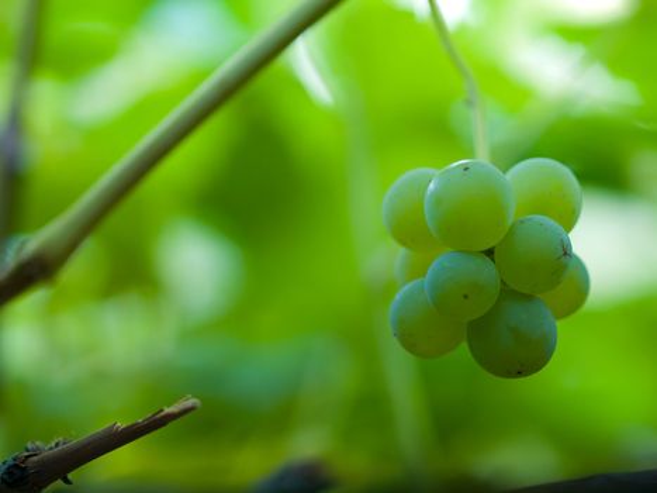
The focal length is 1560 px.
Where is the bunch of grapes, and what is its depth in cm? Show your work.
Position in the image: (487, 259)
Edge pixels: (487, 164), (487, 369)
Apparent size = 369 - 164 = 205 px
Real size ≈ 3.7 cm
Depth = focal length · real size / apparent size = 1560 · 3.7 / 205 = 28.2 cm
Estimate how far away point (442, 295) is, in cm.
28.1
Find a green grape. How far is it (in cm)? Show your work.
Position in the image: (469, 206)
Edge pixels: (452, 248), (486, 162)
Apparent size = √((486 - 452)² + (248 - 162)²) = 92 px
Real size ≈ 1.7 cm
Depth = focal length · real size / apparent size = 1560 · 1.7 / 92 = 28.8 cm
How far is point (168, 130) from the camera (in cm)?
30.5
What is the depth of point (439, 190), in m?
0.28
